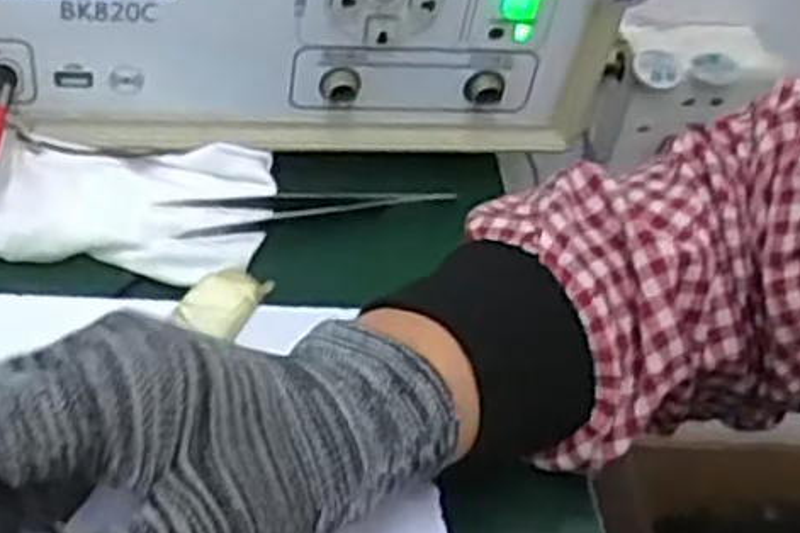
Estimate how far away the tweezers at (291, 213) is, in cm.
43.2
